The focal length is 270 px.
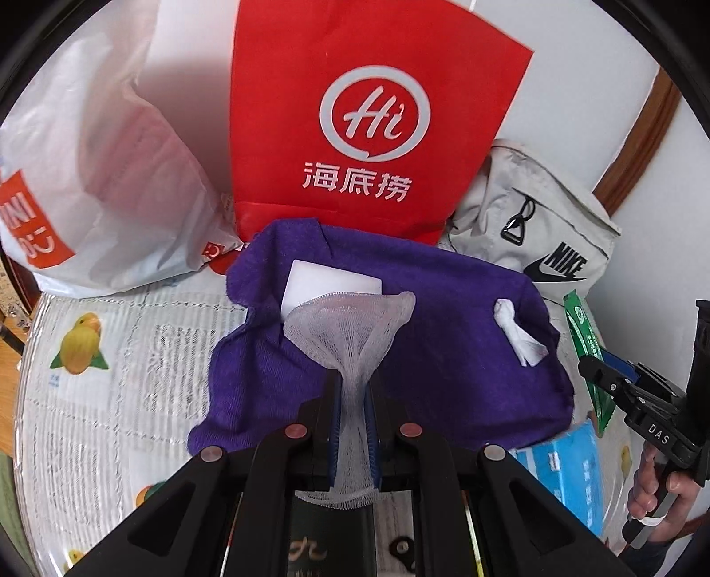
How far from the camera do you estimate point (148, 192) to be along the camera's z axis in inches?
5.70

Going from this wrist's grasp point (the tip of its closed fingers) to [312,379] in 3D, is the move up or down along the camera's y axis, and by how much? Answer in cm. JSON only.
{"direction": "down", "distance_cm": 2.1}

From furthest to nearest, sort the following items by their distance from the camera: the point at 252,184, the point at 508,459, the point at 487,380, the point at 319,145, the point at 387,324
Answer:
1. the point at 487,380
2. the point at 252,184
3. the point at 319,145
4. the point at 387,324
5. the point at 508,459

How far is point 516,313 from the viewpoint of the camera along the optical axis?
12.04 inches

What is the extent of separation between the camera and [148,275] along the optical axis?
0.191 m

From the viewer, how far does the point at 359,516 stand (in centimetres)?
15.3

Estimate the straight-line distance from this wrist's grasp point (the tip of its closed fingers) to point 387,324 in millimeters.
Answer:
32

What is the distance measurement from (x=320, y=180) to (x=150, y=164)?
0.145 m

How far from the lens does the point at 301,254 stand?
0.824 ft

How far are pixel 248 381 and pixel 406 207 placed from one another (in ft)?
0.684

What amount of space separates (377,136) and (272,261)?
14.0 centimetres

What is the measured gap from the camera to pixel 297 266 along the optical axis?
8.91 inches

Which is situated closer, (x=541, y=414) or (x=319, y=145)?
(x=319, y=145)

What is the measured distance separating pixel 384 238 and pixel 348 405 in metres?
0.199

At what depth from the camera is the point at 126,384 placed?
165mm

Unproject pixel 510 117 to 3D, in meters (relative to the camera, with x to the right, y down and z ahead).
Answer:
(0.237, -0.283, 0.278)

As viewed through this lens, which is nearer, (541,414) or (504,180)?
(541,414)

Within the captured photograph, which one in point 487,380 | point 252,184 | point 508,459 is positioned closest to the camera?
point 508,459

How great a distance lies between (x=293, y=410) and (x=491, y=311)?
0.253 metres

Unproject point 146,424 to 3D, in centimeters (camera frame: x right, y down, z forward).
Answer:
(-16.2, 9.2, 15.6)

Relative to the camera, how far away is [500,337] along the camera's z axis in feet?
0.931

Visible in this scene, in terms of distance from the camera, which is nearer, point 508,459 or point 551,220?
point 508,459

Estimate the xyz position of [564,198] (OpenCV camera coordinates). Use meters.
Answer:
(0.283, -0.145, 0.256)

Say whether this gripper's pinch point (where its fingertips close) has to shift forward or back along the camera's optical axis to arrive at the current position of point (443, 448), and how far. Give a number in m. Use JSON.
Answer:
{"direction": "back", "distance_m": 0.063}

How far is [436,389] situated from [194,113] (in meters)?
0.388

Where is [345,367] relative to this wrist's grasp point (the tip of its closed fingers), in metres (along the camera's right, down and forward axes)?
(-0.002, -0.008, -0.010)

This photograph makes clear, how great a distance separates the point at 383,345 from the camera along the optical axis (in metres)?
0.127
